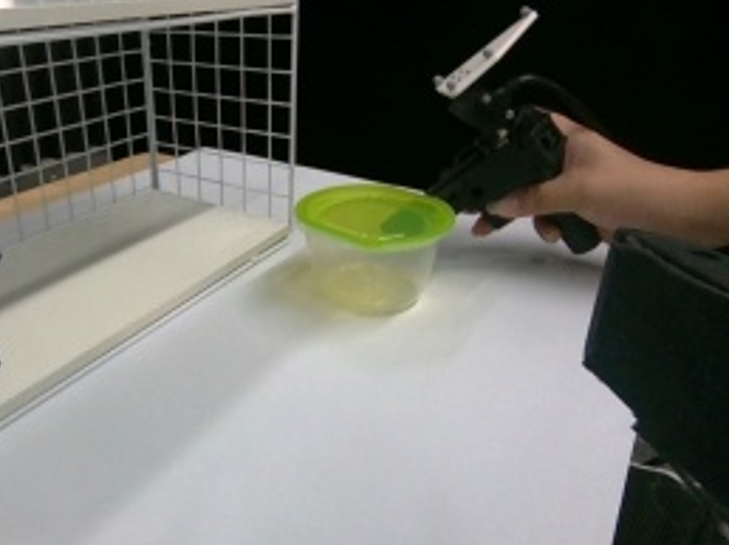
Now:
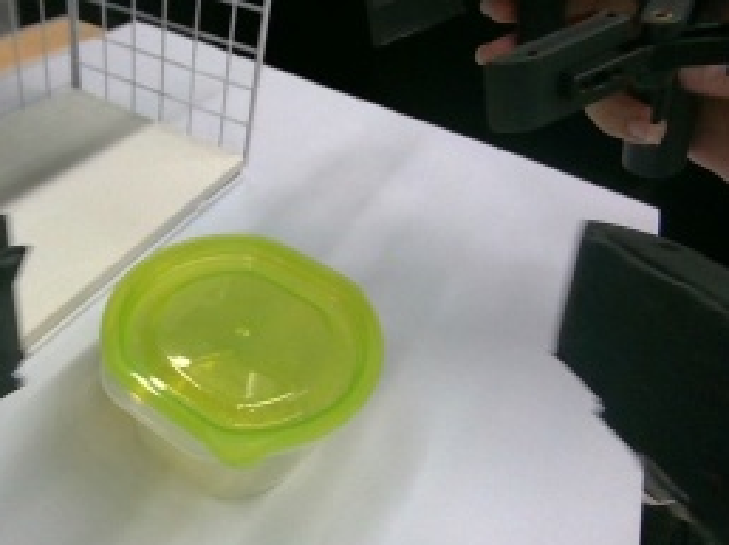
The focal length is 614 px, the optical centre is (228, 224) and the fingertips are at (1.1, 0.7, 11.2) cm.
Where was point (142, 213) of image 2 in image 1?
[205, 260]
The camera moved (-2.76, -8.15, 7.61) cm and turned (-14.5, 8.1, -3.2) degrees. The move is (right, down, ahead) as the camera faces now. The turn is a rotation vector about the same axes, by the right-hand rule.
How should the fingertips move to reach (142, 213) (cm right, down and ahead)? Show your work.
In image 1: (205, 260)
Lens distortion: small
Without the rotation = (205, 260) rotated by (14.5, -8.1, 3.2) degrees = (118, 98)
Parallax in y = 98 - 213 = -115 px
Pixels from centre = 98 - 224 = -126 px
Depth = (focal length · move down - pixels from centre · move ahead) / parallax = (614 · (-8.15) - (-126) · 7.61) / (-115) = (-5004.1 - (-958.86)) / (-115) = -4045.24 / (-115) = 35.2 cm
Right of the camera = (x - centre x) · depth / focal length = (142 - 228) · 35.2 / 614 = -4.9 cm
Down from the camera = (y - centre y) · depth / focal length = (213 - 224) · 35.2 / 614 = -0.6 cm
Offset = (right, down, depth) - fingertips = (-4.9, -0.6, 35.2) - (1.1, 0.7, 11.2) = (-6.0, -1.3, 24.0) cm
Would the fingertips close on that exact spot? no
